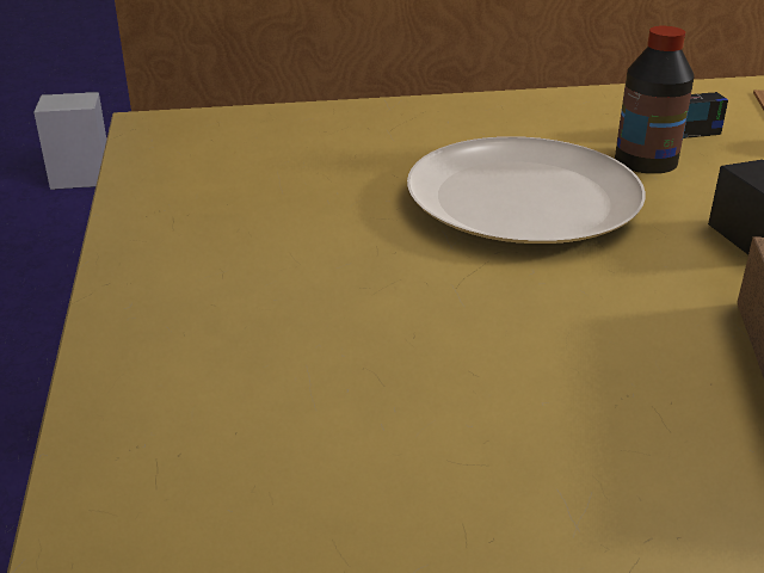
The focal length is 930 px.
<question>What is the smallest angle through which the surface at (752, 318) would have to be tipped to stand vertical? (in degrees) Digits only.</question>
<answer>0</answer>
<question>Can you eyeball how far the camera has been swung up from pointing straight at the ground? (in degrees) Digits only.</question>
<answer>58</answer>
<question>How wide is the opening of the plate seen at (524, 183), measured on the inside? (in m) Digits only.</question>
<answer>0.193</answer>
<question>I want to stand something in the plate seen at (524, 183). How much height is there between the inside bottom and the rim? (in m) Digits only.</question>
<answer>0.014</answer>
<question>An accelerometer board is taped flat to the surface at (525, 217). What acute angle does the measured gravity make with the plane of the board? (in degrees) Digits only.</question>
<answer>90</answer>
